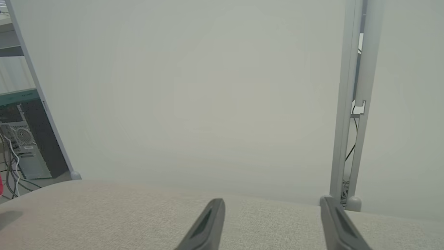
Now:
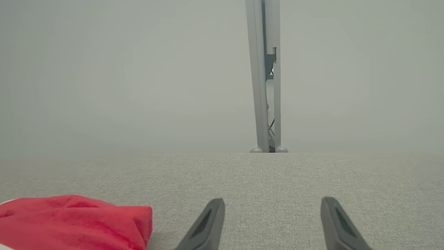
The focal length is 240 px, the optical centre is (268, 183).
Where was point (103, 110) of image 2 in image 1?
[189, 144]
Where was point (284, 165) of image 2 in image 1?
[380, 237]
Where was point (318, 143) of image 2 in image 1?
[397, 200]
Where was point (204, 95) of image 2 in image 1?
[284, 140]
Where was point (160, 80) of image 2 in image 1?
[245, 124]
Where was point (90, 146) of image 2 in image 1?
[171, 174]
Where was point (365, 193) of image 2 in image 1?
out of view
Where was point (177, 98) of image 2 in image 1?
[258, 141]
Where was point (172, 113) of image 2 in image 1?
[250, 153]
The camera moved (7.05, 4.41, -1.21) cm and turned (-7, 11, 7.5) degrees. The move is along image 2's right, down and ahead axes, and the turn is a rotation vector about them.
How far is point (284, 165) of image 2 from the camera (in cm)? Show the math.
Match in image 1: (380, 237)
Lens distortion: small
Without the rotation = (380, 237) rotated by (7, -11, -7.5) degrees = (330, 193)
Shift in x = 330 - 284 = 46 px
Pixels from centre = 330 - 268 = 62 px
Depth = (focal length * move right - pixels from centre * move ahead) / shift = (240 * 7.05 - 62 * (-1.21)) / 46 = (1692 - (-75.02)) / 46 = 1767.02 / 46 = 38.4 cm
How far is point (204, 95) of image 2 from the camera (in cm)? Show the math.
Match in image 1: (284, 140)
Lens distortion: small
Without the rotation = (284, 140) rotated by (7, -11, -7.5) degrees = (230, 110)
Shift in x = 230 - 204 = 26 px
Pixels from centre = 230 - 268 = -38 px
Depth = (focal length * move right - pixels from centre * move ahead) / shift = (240 * 7.05 - (-38) * (-1.21)) / 26 = (1692 - 45.98) / 26 = 1646.02 / 26 = 63.3 cm
